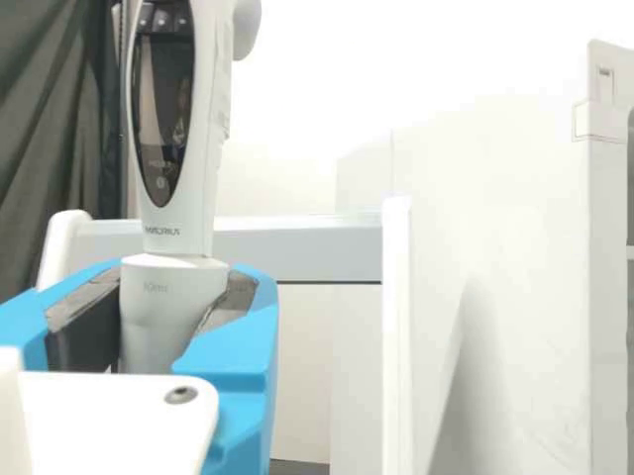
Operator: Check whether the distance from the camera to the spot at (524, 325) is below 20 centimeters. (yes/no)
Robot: No
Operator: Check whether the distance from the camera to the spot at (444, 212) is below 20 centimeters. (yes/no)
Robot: No
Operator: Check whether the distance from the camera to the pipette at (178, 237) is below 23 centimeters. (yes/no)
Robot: Yes
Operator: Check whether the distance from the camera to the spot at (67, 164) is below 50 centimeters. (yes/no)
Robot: No
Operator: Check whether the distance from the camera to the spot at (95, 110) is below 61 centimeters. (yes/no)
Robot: No
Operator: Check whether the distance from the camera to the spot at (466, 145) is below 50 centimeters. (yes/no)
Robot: Yes
